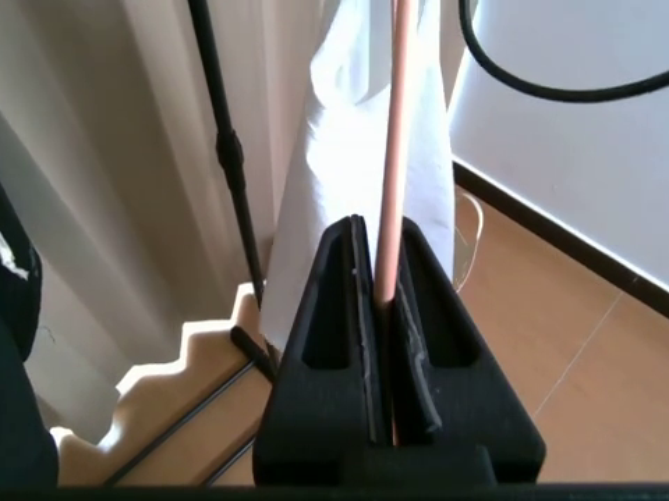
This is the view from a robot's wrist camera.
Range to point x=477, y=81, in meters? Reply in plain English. Measured from the camera, point x=477, y=81 is 1.414 m away.
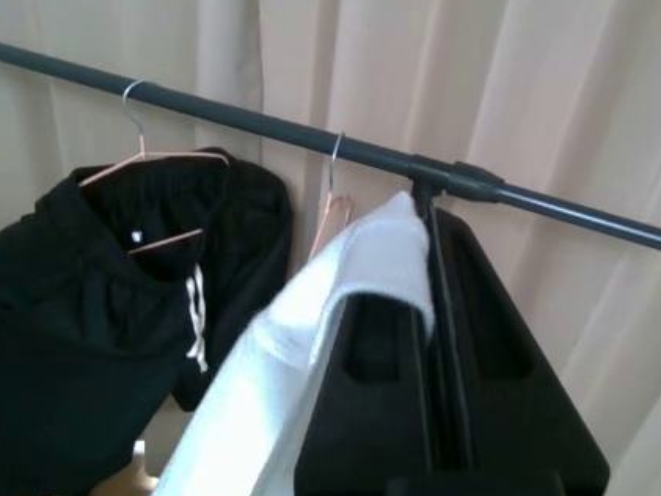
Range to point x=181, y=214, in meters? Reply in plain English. Measured from the camera, point x=181, y=214 is 0.731 m away.
